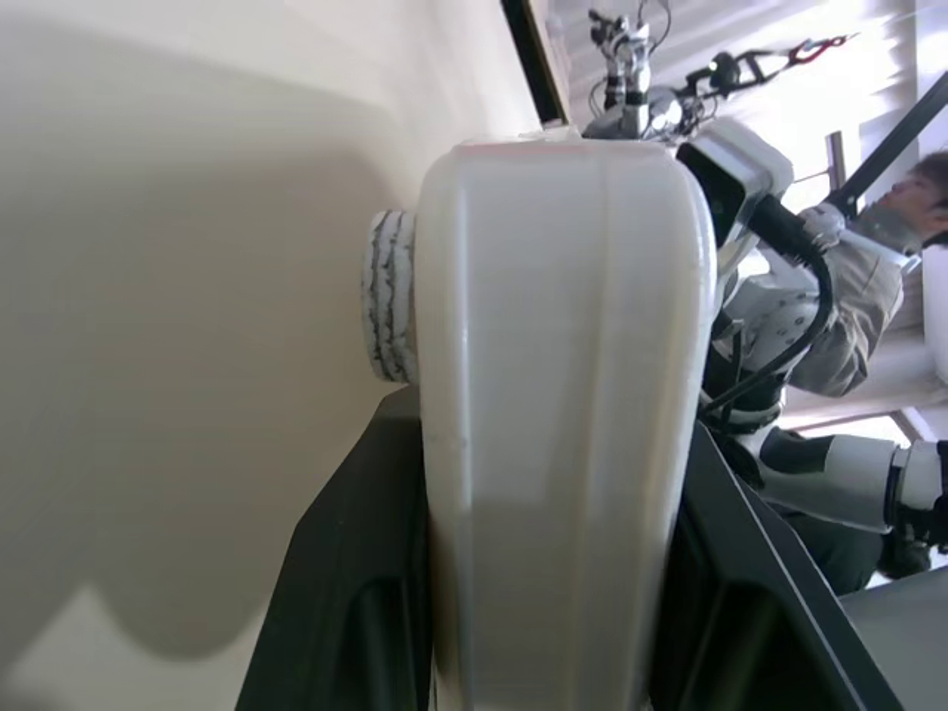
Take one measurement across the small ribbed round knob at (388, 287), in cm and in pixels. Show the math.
Real size ≈ 2.0 cm
Opposite edges: (387, 211), (390, 381)
Size in pixels = √((390 - 387)² + (381 - 211)²) = 170 px
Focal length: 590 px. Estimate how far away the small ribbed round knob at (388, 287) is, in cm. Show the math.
Distance = focal length × real size / size in pixels = 590 × 2.0 / 170 = 6.9 cm
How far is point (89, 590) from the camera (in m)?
0.08
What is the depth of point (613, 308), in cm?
5.5
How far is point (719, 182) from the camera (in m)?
0.23
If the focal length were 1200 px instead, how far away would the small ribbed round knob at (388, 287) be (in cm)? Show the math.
Distance = focal length × real size / size in pixels = 1200 × 2.0 / 170 = 14.1 cm
